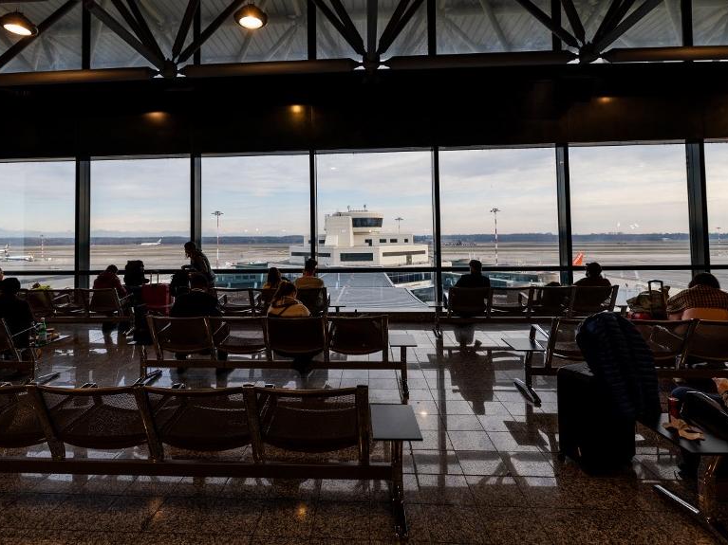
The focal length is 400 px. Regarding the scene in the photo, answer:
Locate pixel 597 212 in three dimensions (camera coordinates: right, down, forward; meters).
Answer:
(5.23, -1.35, 9.49)

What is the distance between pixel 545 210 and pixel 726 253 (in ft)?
26.7

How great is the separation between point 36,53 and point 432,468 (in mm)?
10913

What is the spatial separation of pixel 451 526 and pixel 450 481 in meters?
0.44

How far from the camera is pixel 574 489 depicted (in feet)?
8.11

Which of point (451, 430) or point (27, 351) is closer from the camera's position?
point (451, 430)

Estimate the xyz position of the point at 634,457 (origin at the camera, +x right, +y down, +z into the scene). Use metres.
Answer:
(1.85, 1.28, 2.91)

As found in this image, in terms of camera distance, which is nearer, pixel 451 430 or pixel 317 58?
pixel 451 430

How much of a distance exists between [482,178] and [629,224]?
396 cm

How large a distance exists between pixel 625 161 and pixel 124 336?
428 inches

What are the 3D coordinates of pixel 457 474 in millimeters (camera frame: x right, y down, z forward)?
(580, 1284, 2605)

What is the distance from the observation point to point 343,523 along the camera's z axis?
2.08 metres

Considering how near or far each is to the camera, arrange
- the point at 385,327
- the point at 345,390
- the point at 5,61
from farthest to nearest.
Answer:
the point at 5,61 → the point at 385,327 → the point at 345,390

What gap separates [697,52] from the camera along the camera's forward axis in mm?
7000

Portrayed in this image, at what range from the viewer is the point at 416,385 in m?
4.35

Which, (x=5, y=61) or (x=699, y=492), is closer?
(x=699, y=492)

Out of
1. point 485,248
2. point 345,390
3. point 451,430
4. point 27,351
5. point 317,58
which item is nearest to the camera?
point 345,390

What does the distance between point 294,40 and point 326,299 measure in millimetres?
5586

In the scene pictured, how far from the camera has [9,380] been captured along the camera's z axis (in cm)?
436

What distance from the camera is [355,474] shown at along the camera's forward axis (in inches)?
84.6

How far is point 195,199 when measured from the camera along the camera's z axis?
853cm

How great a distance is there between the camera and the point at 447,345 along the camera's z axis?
6.14 m

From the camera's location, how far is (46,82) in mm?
6806
